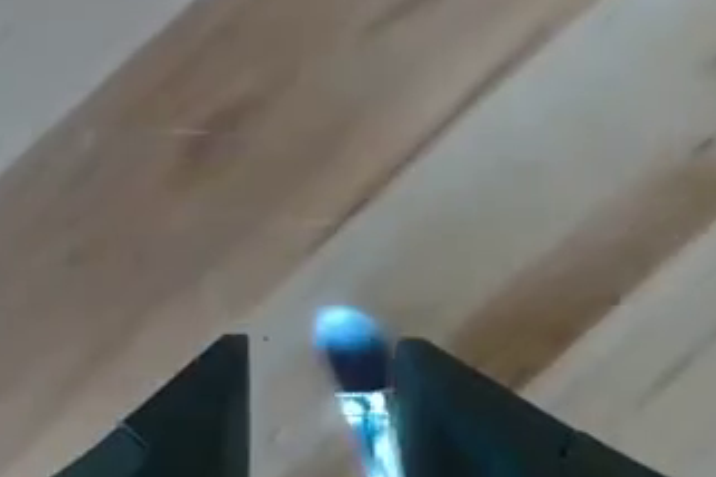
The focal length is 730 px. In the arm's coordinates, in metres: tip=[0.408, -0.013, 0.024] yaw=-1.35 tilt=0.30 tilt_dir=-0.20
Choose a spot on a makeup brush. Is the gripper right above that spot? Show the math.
Makeup brush: at (349, 342)
Where the gripper would land: (317, 356)
Gap right in the image ≈ 0.006 m
Gap up in the image ≈ 0.002 m
Image right, in the arm's axes = (cos(yaw), sin(yaw)) = (cos(-1.35), sin(-1.35)) = (0.219, -0.976)
Image up, in the arm's axes = (-sin(yaw), cos(yaw)) = (0.976, 0.219)
Move = gap right × image right + gap up × image up = 0.006 × (0.219, -0.976) + 0.002 × (0.976, 0.219) = (0.003, -0.005) m
New position = tip + move = (0.408, -0.013) + (0.003, -0.005) = (0.411, -0.018) m
Distance to move = √(0.003² + (-0.005)²) = 0.006 m
Lined up (within 0.02 m)? 0.006 < 0.02, so yes
